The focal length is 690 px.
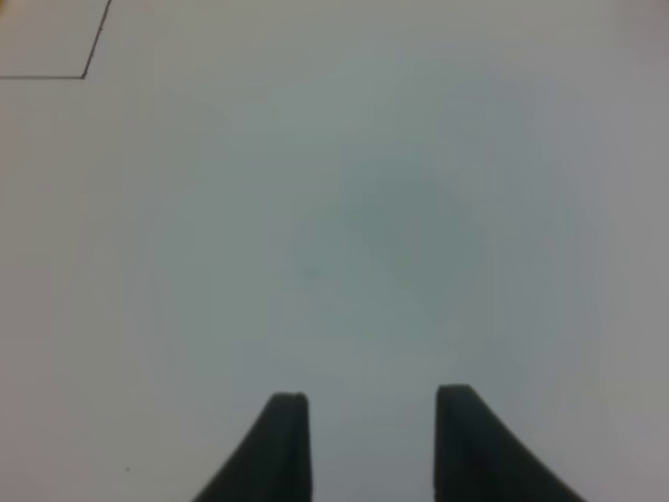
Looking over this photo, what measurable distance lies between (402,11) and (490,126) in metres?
0.148

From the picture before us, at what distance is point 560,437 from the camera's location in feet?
1.164

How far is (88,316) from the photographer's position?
0.388 meters

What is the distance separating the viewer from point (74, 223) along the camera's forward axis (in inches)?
16.81

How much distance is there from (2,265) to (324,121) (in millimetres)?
229

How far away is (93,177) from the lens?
0.451 metres

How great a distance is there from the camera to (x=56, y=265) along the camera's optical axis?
40.8cm

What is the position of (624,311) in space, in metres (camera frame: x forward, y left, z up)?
(0.408, -0.171, -0.035)

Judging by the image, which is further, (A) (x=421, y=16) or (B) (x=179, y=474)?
(A) (x=421, y=16)

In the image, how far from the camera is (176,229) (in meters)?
0.429

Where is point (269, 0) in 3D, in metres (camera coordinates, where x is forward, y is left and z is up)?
(0.581, 0.054, 0.209)

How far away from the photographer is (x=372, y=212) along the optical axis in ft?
1.460

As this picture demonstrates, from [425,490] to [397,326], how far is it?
0.302 feet

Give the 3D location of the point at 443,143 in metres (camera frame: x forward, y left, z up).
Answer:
(0.488, -0.077, 0.076)

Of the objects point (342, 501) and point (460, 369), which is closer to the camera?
point (342, 501)

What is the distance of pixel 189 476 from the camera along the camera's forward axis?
0.335 metres

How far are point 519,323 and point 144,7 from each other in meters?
0.392

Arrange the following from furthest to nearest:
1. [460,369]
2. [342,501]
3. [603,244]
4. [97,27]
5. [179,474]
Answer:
[97,27], [603,244], [460,369], [342,501], [179,474]

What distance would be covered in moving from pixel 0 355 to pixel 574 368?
1.016ft

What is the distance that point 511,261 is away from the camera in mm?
426

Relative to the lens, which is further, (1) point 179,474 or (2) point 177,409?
(2) point 177,409

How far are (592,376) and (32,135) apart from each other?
0.386 meters

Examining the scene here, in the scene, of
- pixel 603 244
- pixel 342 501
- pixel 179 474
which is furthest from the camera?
pixel 603 244
